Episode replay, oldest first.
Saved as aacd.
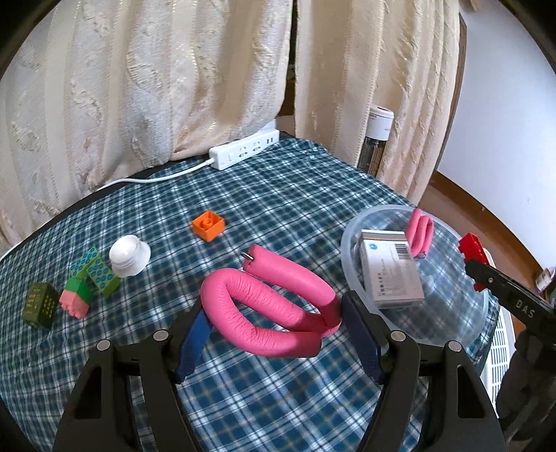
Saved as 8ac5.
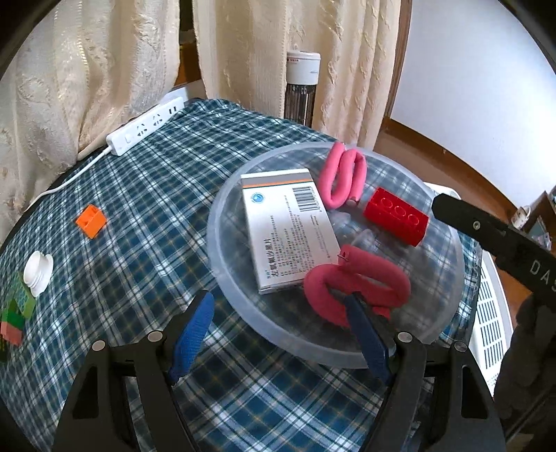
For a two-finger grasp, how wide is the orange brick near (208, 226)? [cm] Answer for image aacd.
4.0
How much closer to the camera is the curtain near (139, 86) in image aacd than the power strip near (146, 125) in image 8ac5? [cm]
8.1
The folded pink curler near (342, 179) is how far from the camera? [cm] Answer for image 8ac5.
19.9
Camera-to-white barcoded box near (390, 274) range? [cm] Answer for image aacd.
20.7
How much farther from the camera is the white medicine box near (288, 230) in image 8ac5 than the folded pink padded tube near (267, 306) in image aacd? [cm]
5.5
